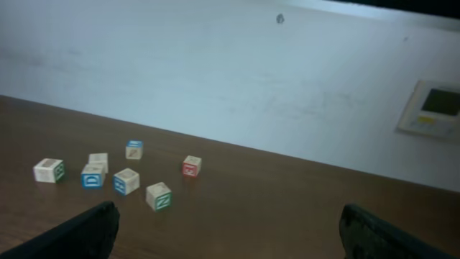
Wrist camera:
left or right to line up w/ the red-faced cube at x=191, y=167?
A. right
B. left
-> B.
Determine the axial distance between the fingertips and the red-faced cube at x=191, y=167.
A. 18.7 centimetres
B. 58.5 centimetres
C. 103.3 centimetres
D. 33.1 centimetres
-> D.
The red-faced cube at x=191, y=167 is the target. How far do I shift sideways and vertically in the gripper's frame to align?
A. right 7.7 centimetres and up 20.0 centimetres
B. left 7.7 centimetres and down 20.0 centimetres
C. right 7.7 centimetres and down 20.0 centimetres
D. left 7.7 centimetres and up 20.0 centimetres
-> B.
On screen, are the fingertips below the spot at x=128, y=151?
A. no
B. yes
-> B.
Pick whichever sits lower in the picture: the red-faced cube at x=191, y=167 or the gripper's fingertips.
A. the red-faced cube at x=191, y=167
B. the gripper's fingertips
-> B.
